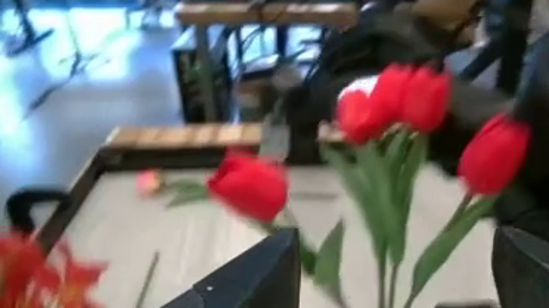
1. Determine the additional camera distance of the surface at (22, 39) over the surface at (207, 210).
346 cm
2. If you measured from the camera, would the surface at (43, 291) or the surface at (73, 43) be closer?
The surface at (43, 291)
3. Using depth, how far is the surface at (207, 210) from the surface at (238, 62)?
222 cm
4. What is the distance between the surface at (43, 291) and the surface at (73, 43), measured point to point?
430 cm
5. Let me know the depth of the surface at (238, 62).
290 cm
